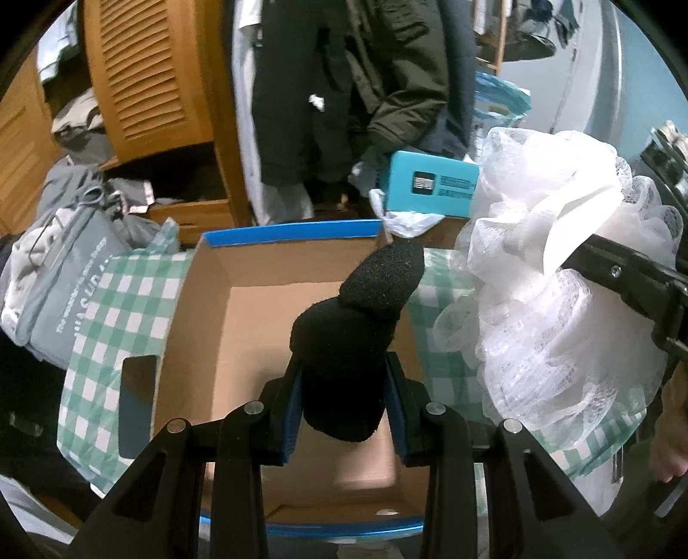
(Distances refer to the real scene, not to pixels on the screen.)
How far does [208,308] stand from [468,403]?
348mm

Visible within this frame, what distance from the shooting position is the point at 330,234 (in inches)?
11.93

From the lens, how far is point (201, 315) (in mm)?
282

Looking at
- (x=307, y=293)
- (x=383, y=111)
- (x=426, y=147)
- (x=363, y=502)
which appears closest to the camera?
(x=363, y=502)

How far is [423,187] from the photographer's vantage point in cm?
52.1

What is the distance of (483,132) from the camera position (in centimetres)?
48.0

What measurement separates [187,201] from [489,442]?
95.7 cm

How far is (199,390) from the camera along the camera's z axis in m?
0.249

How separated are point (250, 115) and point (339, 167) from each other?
254 mm

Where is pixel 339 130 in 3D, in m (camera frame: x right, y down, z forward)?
(-0.008, -0.345, 0.498)

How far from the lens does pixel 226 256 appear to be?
1.059 ft

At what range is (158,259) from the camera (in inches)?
15.47

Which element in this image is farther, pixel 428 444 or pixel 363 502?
pixel 363 502

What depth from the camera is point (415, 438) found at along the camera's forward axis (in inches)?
2.67

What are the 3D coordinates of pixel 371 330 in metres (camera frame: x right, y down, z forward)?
(0.010, 0.014, 0.088)

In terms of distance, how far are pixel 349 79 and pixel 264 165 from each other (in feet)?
0.886

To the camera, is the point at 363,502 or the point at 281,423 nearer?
the point at 281,423
